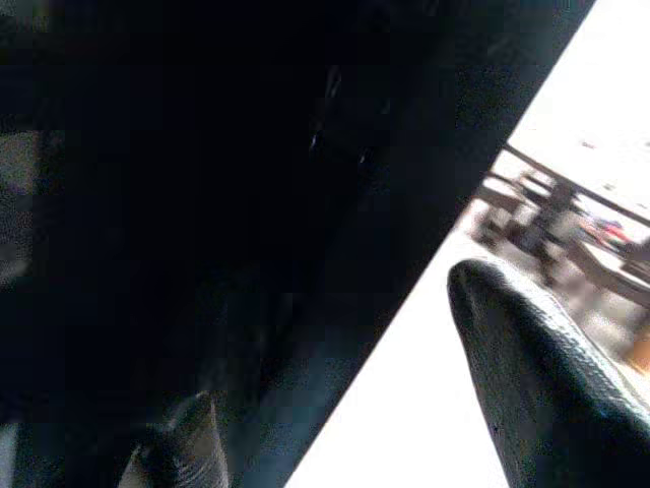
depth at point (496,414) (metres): 0.079
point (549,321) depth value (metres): 0.068
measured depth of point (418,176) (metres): 0.073
